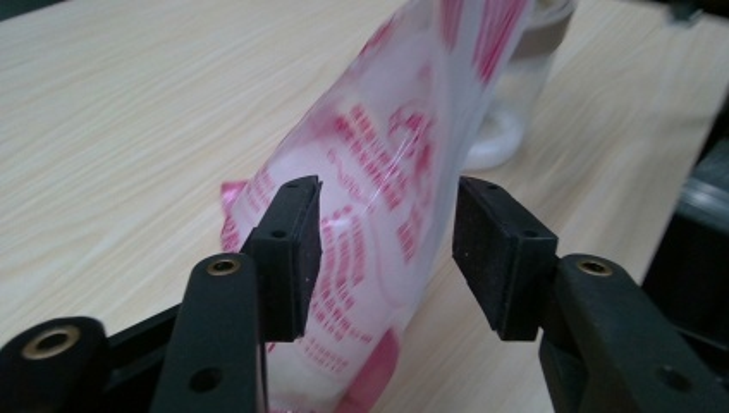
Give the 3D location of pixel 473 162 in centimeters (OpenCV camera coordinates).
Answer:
(6.6, -2.7, 22.7)

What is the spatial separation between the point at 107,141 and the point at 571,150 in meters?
0.320

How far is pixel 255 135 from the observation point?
10.33 inches

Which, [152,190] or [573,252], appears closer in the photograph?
[573,252]

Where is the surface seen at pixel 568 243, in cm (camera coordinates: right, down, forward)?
(11.0, 2.0, 20.0)

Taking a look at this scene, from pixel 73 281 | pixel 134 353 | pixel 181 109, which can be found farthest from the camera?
pixel 181 109

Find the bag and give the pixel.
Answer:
[387,198]

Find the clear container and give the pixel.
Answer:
[516, 95]

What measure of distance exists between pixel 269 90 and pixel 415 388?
241mm

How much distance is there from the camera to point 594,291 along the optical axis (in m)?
0.064

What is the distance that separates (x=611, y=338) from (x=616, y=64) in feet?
1.124

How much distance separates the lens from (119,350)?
0.064 m

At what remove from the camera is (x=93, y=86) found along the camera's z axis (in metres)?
0.308

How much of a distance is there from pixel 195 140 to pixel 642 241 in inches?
11.17

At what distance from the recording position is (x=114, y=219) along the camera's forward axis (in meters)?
0.218

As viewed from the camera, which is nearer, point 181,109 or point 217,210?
point 217,210

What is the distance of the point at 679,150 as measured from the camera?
0.245m

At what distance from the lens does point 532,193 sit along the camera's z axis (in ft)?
0.733

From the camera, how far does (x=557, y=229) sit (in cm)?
20.6
